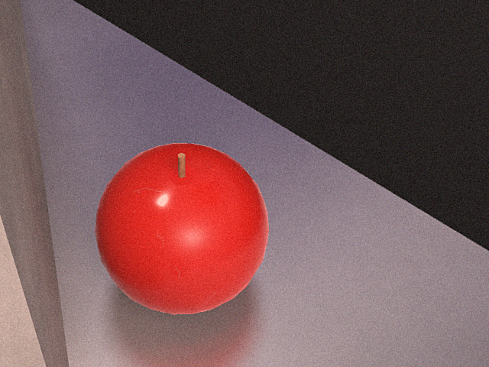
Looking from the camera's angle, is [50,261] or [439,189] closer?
[50,261]

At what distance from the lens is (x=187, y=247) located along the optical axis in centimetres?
26.2

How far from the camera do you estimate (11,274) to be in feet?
0.505

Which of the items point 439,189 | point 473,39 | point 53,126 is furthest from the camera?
point 439,189

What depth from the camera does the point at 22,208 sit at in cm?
19.4

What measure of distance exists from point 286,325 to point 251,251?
0.143 ft

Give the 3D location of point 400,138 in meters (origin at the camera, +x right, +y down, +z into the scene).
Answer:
(0.158, -0.045, 0.778)

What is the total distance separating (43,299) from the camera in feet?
0.696

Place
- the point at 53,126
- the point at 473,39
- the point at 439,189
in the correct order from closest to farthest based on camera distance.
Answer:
the point at 53,126 < the point at 473,39 < the point at 439,189

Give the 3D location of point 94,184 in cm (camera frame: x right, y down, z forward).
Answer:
(-6.7, 0.1, 34.5)

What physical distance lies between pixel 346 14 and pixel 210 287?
0.511 m

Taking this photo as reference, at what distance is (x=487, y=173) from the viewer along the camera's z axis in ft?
2.394

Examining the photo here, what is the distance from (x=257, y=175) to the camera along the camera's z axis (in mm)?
354

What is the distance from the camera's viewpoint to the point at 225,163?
28.2cm

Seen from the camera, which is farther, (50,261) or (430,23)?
(430,23)

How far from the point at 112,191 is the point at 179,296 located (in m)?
0.045

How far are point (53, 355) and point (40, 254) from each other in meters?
0.034

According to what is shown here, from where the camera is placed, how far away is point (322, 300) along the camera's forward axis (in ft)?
1.021

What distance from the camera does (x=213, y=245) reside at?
0.265 meters

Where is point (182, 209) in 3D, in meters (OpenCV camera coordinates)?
(-0.021, 0.009, 0.264)

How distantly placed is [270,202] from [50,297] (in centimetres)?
12.4

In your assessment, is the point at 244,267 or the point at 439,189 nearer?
the point at 244,267

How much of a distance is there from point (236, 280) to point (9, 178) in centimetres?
12.1
